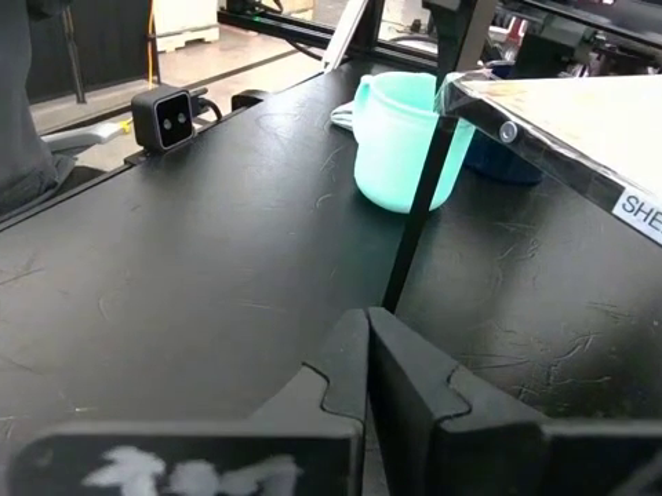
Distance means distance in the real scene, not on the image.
The spot at (266, 98) and the spot at (498, 214) are 29.8 cm apart.
The z-distance from the camera to the spot at (233, 306) is 26.7 cm.
Of the spot at (498, 214) and the spot at (266, 98), the lower depth value goes to the spot at (498, 214).
Along the camera's viewing axis, the spot at (91, 44) is 220.7 cm out.
Looking at the spot at (82, 233) and the spot at (232, 64), the one further back is the spot at (232, 64).
The spot at (308, 94) has a depth from the camera of 55.3 cm.
